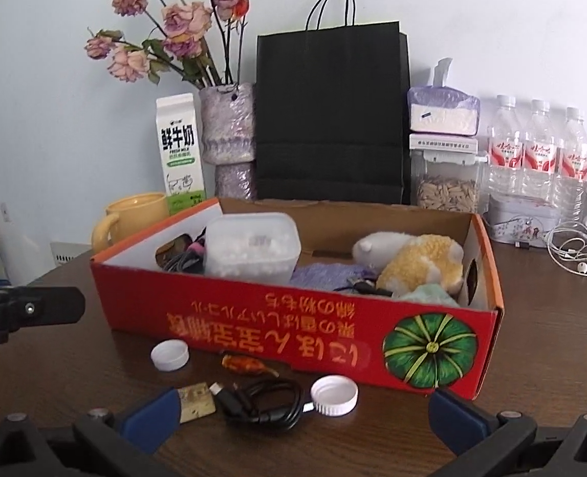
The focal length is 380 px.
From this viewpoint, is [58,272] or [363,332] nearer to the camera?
[363,332]

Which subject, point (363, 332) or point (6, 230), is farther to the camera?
point (6, 230)

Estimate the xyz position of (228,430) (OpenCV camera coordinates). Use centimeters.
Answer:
(-4.1, 11.5, 20.7)

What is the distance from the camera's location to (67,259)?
1197 mm

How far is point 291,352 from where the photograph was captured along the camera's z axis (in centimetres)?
25.2

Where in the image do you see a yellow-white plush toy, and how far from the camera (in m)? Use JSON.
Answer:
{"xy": [422, 256], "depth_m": 0.313}

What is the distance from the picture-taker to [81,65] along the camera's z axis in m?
0.91

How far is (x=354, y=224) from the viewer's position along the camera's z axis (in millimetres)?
440

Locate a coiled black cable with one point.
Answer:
(262, 399)

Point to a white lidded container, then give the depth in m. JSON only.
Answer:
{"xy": [253, 243], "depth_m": 0.255}

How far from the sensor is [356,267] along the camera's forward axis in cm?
37.5

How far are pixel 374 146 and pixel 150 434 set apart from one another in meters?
0.54

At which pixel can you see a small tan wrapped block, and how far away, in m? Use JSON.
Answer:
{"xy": [198, 401], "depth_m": 0.217}

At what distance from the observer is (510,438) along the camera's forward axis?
6.6cm

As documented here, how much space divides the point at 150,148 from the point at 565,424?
3.134 feet

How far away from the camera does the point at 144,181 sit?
0.93 metres

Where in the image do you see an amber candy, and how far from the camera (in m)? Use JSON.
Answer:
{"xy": [246, 365], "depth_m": 0.253}

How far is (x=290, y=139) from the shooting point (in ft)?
2.06

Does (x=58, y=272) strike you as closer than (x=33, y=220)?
Yes

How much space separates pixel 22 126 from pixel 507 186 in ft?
4.92

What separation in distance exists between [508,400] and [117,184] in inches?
40.45

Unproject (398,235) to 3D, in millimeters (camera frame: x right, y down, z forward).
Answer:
(106, -4, 376)
